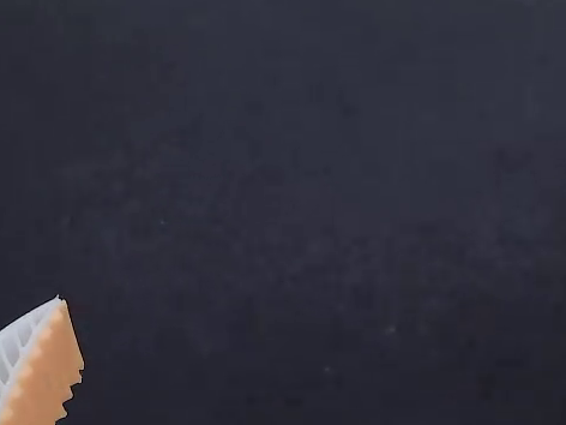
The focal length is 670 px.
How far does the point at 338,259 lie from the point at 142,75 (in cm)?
18.1

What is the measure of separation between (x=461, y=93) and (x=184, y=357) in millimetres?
225

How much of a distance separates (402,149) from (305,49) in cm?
9.8

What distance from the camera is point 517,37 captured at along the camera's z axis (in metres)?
0.41

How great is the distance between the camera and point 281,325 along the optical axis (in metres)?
0.32

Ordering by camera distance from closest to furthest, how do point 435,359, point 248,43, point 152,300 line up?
point 435,359, point 152,300, point 248,43

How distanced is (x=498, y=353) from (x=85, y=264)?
0.22 meters

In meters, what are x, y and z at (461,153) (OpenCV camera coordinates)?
(0.100, -0.034, 0.363)

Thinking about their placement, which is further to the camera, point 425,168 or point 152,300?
point 425,168

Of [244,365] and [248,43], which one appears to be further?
[248,43]

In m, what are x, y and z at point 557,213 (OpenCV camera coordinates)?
(0.150, 0.000, 0.339)

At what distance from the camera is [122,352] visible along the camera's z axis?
31.1 centimetres

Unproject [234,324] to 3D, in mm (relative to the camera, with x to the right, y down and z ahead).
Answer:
(-24, 54, 316)

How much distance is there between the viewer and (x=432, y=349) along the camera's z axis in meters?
0.30

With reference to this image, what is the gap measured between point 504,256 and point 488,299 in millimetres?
27

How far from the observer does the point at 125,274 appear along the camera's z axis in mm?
335

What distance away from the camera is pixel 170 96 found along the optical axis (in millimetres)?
397

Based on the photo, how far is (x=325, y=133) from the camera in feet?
1.23

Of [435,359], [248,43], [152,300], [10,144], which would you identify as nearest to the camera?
[435,359]

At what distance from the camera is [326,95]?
15.37 inches

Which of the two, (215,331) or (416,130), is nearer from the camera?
(215,331)

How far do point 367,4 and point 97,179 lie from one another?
0.22 m

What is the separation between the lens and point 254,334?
0.31 meters
